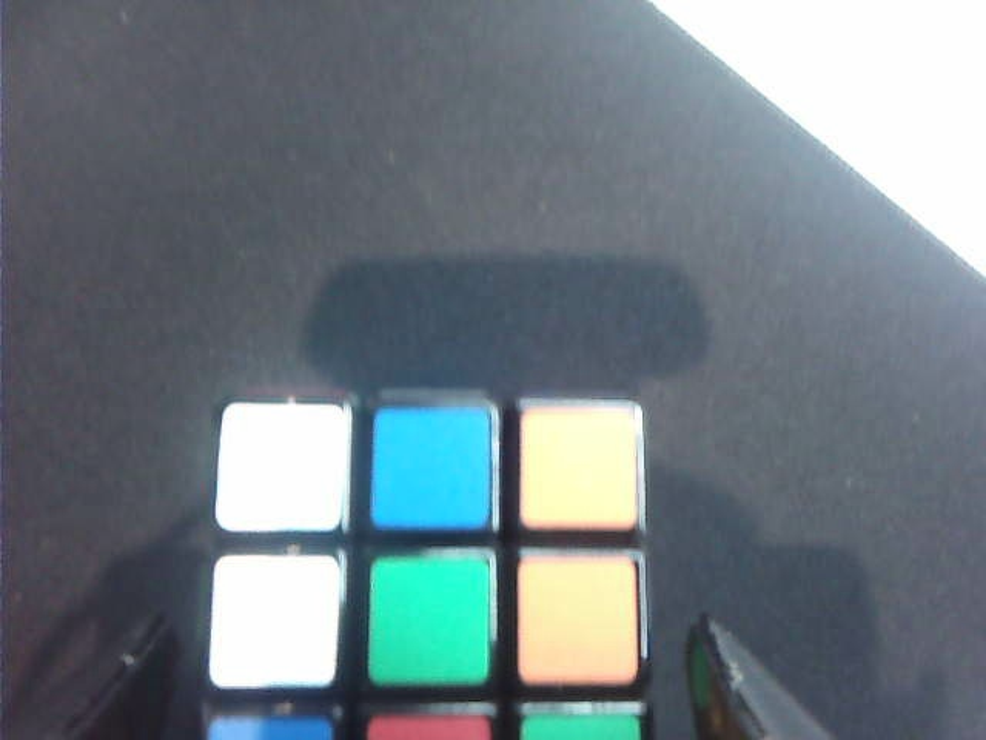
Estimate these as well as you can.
A grasp on the cube requires a jaw opening of about 1.6 centimetres.
As far as I can tell, the cube is 8.9 centimetres from the camera.
